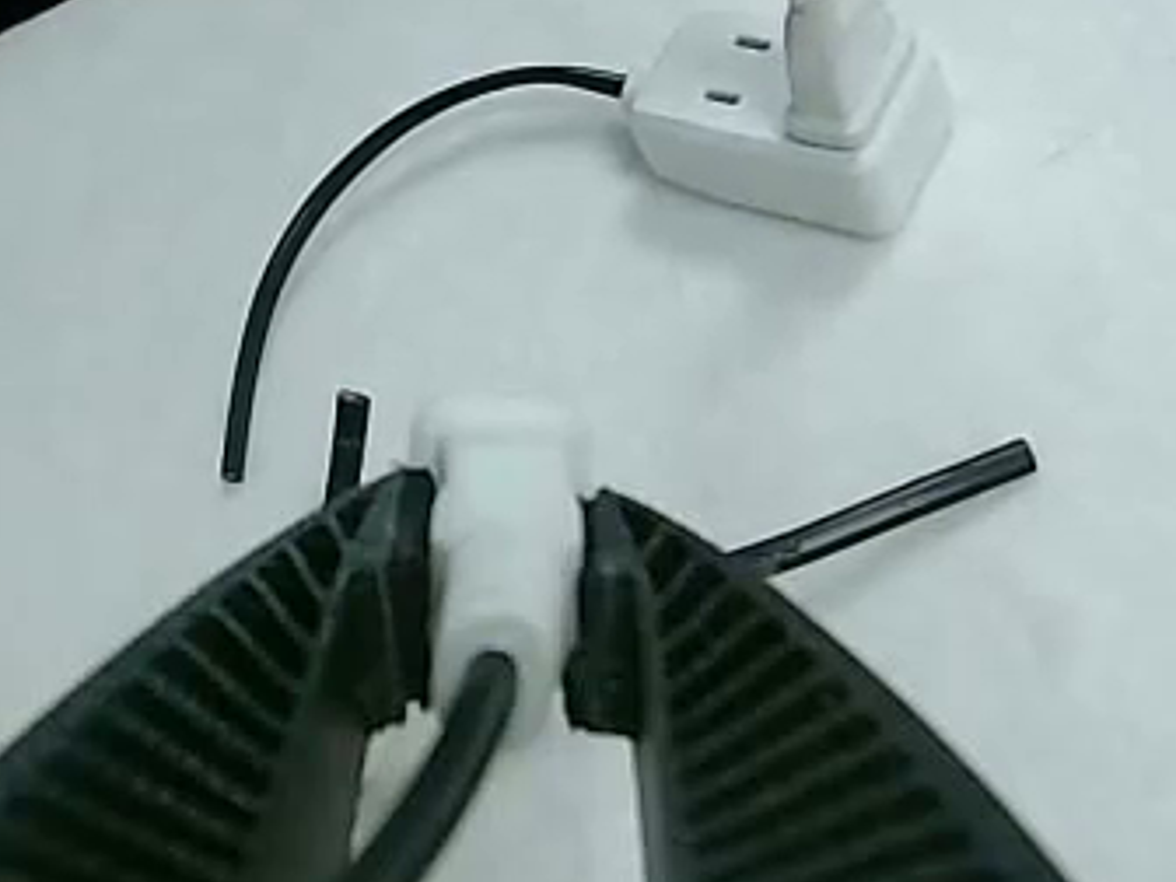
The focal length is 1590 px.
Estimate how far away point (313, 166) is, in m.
0.328
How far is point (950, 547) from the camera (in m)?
0.229
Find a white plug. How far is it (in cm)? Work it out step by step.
Pixel: (498, 474)
Opposite edges: (435, 570), (579, 570)
Apparent size = 579 - 435 = 144 px
Actual size ≈ 1.2 cm
Distance from the camera = focal length * actual size / apparent size = 1590 * 1.2 / 144 = 13.2 cm
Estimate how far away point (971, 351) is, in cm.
24.3
